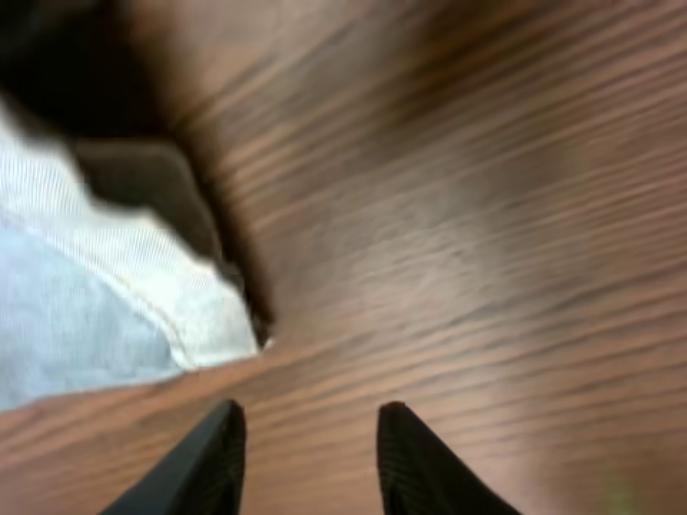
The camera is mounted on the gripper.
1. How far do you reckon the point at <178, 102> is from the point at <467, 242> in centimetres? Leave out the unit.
8.9
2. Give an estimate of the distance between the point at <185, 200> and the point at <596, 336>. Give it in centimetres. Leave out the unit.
13.2
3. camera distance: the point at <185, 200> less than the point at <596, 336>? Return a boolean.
True
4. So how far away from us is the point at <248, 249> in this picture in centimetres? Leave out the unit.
14.5
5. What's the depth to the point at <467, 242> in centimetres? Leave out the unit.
13.6
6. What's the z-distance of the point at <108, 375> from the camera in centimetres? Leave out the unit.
17.7
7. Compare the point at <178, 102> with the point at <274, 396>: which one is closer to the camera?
point at <178, 102>
